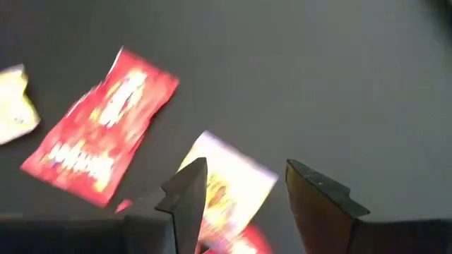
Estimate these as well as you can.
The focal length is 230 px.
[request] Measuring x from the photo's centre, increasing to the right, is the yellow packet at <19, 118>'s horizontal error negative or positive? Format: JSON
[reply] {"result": "negative"}
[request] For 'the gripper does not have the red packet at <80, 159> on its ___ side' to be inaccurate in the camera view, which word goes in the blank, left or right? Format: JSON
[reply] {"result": "left"}
